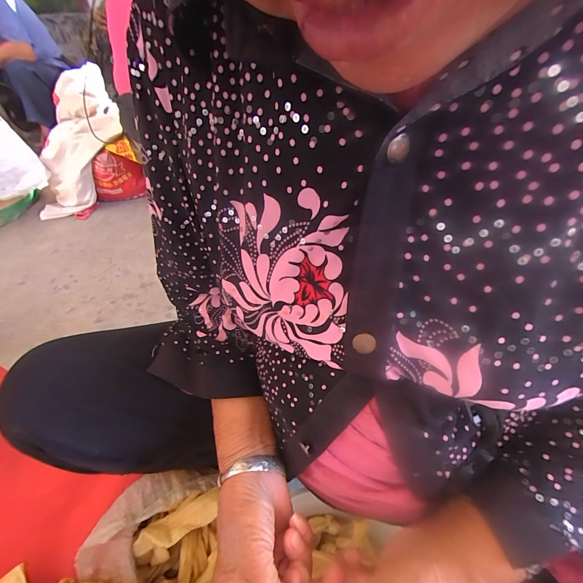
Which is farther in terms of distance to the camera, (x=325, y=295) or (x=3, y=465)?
(x=3, y=465)

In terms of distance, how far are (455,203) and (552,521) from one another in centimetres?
20.3

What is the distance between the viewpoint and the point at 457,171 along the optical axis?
12.4 centimetres

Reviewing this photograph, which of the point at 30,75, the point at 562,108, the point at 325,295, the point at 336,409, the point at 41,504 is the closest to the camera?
the point at 562,108

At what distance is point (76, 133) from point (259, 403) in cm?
139.1

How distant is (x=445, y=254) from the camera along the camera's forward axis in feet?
0.449

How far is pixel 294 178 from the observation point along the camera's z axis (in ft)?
0.497

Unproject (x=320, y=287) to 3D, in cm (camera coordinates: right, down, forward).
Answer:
(1.8, -0.3, 17.1)

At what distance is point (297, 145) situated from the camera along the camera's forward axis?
14.3cm

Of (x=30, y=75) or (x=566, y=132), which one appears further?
(x=30, y=75)

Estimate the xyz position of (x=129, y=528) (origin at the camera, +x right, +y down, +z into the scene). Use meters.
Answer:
(-0.187, 0.274, 0.329)

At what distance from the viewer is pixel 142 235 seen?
109.0 centimetres

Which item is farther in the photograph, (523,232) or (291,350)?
(291,350)

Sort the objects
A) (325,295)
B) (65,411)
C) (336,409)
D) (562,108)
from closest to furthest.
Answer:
1. (562,108)
2. (325,295)
3. (336,409)
4. (65,411)

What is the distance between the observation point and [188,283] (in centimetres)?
28.1

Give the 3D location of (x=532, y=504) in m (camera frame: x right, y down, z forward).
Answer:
(0.151, 0.133, 0.178)

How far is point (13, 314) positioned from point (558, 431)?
1.211m

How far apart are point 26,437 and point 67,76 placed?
1.261 m

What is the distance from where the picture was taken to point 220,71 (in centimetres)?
15.5

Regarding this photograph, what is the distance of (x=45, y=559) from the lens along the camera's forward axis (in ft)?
1.252

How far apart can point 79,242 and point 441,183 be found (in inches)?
51.99

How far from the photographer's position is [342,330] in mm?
169

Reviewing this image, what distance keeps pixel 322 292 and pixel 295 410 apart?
0.362 feet
